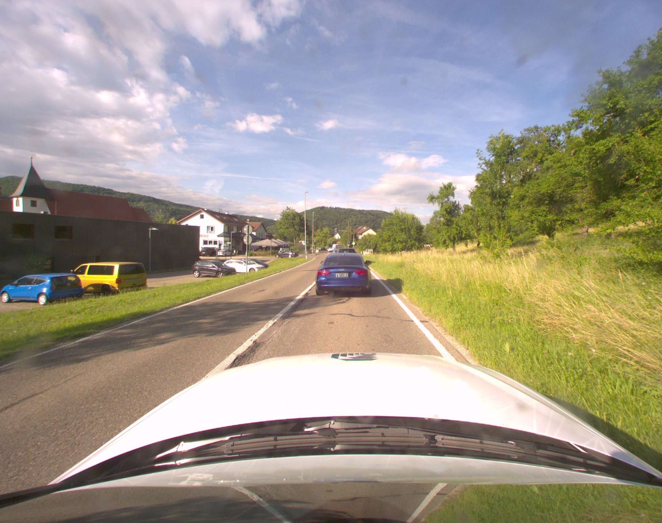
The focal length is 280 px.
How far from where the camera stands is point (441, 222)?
105 feet

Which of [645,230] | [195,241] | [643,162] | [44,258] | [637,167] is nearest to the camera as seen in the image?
[645,230]

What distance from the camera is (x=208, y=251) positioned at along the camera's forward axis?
5918cm

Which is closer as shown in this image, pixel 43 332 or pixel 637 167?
pixel 637 167

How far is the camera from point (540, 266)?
8.27 meters

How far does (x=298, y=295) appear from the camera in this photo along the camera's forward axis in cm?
925

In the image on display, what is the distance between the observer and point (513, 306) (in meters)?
5.86

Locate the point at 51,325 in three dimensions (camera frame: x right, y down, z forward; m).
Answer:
(-7.04, 1.57, 7.62)

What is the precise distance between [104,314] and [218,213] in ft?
222

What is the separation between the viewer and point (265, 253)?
202 feet

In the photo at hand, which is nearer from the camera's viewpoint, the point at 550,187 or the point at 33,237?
the point at 550,187

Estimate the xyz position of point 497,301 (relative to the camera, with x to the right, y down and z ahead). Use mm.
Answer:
(4120, 967, 6581)

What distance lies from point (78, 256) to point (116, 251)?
10.9ft

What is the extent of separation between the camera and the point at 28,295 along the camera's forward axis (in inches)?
596

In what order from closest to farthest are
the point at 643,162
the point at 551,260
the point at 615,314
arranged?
the point at 615,314
the point at 643,162
the point at 551,260

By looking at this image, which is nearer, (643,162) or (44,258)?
(643,162)

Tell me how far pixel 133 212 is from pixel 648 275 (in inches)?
3912

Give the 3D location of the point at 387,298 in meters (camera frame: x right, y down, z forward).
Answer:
(1.75, 1.09, 8.27)

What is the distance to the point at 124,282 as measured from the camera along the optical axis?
56.5 feet

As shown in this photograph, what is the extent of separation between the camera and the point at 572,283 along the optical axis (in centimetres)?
530

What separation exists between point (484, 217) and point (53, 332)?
15.7 metres

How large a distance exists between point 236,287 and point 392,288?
625cm

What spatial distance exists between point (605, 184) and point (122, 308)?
64.5 ft
